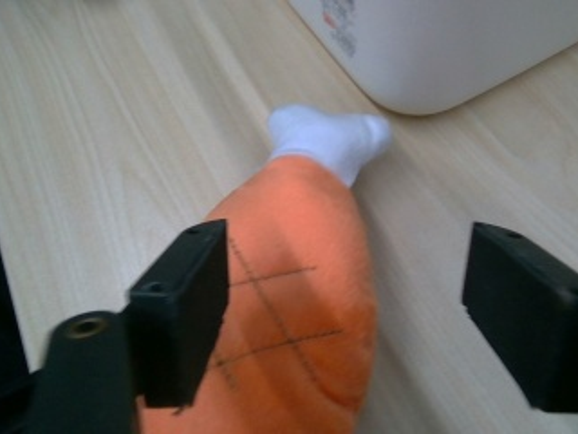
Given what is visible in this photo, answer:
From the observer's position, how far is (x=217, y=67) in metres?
0.222

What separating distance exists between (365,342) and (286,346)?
2.6cm

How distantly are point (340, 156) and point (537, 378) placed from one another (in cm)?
10.0

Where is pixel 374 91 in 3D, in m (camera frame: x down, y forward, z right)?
(-0.057, 0.178, 0.040)

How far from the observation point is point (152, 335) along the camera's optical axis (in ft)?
0.223

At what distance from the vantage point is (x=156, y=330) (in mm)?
67

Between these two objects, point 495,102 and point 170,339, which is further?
point 495,102

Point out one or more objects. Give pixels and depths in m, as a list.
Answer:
- toy (297,290): 0.119 m

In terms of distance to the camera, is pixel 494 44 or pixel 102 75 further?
pixel 102 75

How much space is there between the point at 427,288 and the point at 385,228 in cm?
3.1

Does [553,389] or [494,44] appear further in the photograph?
[494,44]

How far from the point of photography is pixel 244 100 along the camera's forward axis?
210 millimetres

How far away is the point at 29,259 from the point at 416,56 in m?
0.195

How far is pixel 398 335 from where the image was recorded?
0.153m

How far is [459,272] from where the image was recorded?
0.158m

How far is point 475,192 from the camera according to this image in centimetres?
17.0

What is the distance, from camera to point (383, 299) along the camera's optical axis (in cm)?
15.9

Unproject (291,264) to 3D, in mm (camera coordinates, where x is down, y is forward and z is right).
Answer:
(15, 122, 1)
